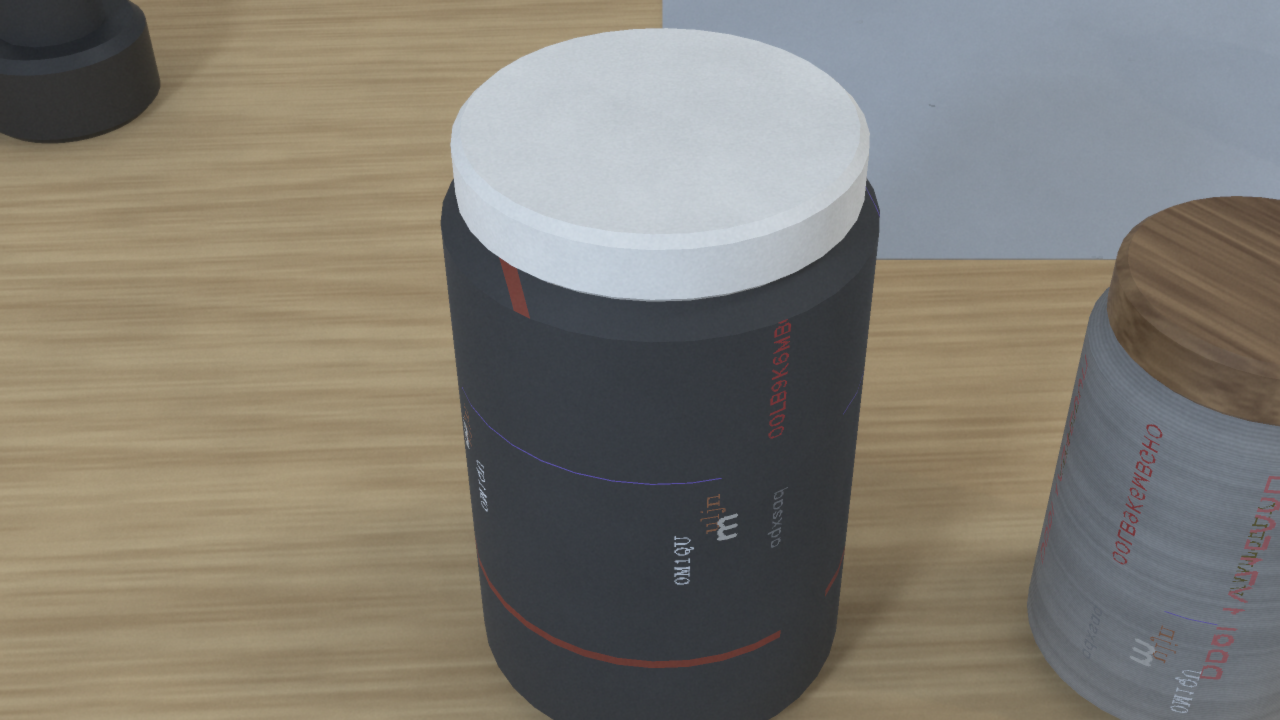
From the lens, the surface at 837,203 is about 0.284 m away.
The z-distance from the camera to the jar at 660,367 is 0.284 m.
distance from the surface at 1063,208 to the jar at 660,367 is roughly 0.298 m
